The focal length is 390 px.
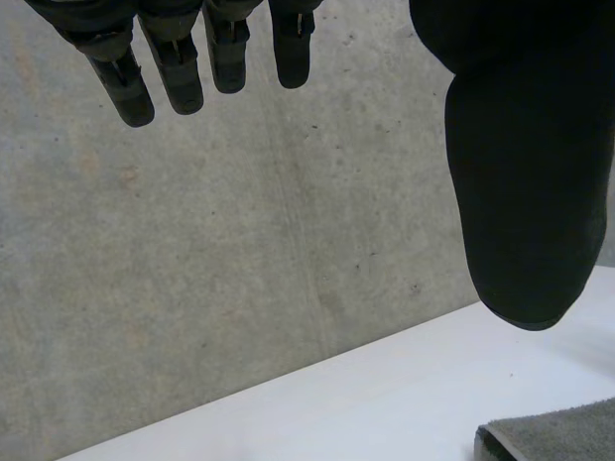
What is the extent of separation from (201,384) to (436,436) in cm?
40.0

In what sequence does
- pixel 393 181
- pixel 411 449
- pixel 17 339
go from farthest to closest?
1. pixel 393 181
2. pixel 17 339
3. pixel 411 449

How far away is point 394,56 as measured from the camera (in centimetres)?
74.8

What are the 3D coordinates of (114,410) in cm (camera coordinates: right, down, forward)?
(-31.7, 29.7, 63.4)

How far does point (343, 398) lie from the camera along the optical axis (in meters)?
0.59

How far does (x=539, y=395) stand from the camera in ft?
1.61

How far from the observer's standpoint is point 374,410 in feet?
1.76

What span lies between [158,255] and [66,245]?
135 millimetres

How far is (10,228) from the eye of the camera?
578 mm

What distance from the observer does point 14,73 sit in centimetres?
56.7

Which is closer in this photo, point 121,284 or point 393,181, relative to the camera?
point 121,284

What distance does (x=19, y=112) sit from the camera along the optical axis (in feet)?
1.88

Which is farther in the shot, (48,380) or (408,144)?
(408,144)

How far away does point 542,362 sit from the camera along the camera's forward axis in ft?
1.84

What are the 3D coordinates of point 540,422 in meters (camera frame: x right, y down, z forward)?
(0.224, 0.185, 0.371)

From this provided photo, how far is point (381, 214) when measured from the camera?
757 millimetres

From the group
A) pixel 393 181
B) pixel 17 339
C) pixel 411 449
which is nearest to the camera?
pixel 411 449

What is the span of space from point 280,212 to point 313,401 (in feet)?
1.04

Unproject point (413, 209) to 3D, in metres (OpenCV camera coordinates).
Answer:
(0.211, -0.042, 0.778)

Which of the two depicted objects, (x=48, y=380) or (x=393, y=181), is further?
(x=393, y=181)

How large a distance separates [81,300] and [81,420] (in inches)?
7.72

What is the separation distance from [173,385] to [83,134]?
434 millimetres

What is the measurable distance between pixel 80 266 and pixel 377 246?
1.692 ft
